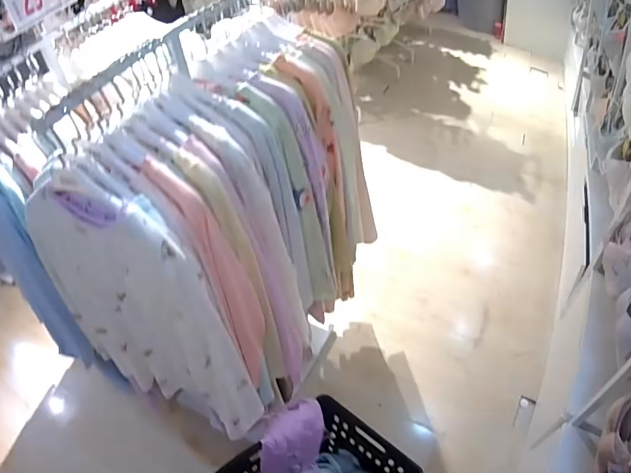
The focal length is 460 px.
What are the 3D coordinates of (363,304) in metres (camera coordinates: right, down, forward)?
(0.208, 0.282, 1.928)

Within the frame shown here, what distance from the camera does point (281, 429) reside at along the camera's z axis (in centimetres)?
104.9

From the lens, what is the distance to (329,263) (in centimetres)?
120.1

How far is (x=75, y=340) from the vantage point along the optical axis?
3.508 ft

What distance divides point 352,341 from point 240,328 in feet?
3.166

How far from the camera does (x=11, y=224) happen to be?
83.4 cm

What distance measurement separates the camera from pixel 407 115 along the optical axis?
284.0cm

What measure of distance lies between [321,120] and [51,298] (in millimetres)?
782

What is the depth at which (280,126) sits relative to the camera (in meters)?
0.940

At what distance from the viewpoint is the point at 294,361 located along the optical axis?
1.101 m

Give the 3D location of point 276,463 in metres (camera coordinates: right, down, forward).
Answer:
(-0.083, 0.577, 1.066)

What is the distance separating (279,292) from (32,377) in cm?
136.7

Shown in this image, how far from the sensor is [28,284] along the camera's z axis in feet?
3.229

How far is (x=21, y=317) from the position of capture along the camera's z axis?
1.797m

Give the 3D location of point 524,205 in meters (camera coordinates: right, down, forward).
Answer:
(1.145, -0.202, 2.305)
